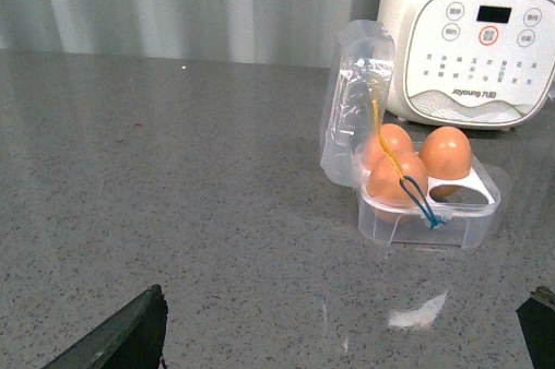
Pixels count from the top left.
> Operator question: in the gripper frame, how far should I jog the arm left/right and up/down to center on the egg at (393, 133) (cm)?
Right by 6.1 centimetres, then down by 4.8 centimetres
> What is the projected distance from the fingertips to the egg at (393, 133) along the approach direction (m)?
0.245 metres
